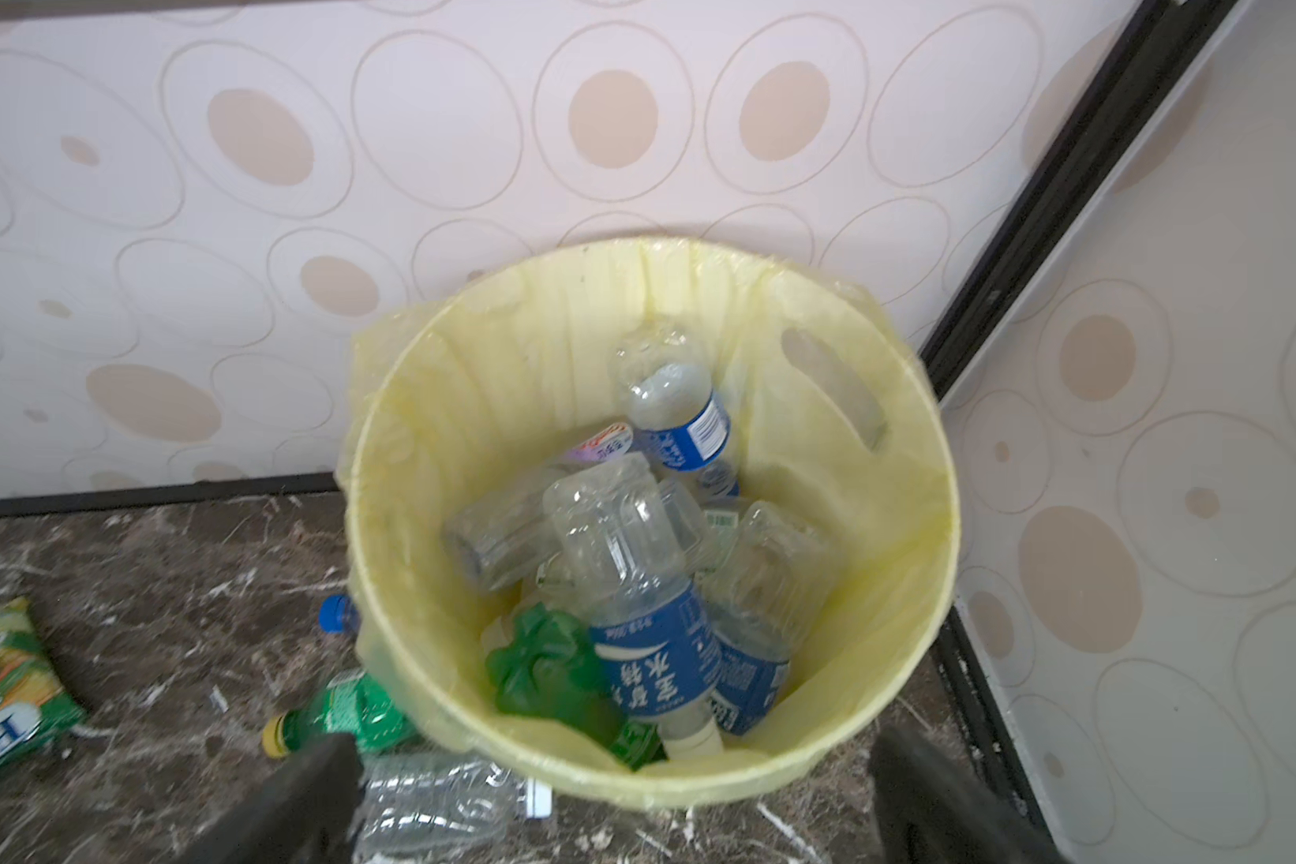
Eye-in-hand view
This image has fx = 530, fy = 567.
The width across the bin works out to 24 centimetres.
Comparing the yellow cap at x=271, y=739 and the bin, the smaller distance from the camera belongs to the bin.
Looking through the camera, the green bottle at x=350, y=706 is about 40 centimetres away.
